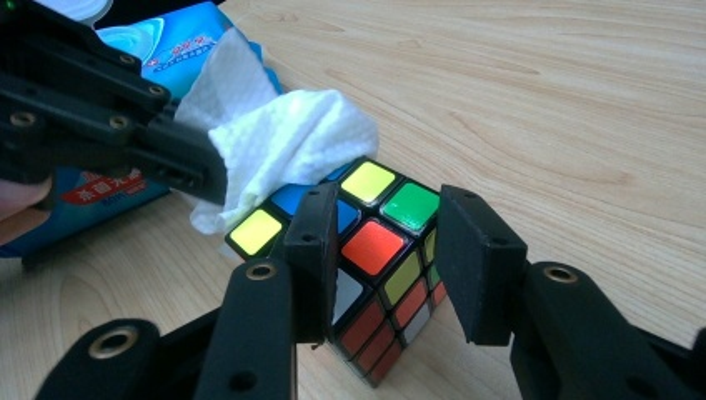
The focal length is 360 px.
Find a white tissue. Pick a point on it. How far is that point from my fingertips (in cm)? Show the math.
Where the fingertips would meet: pixel (381, 220), depth ≈ 11.2 cm
White tissue: pixel (285, 137), depth ≈ 12.5 cm
Forward = object depth - fingertip depth = 12.5 - 11.2 = 1.3 cm
Right of the fingertips ≈ -3.2 cm
Down from the fingertips ≈ -2.8 cm
Total distance = √(forward² + right² + down²) = √(1.3² + (-3.2)² + (-2.8)²) = 4.4 cm
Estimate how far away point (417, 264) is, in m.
0.095
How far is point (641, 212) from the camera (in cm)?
15.2
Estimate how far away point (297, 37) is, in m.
0.345
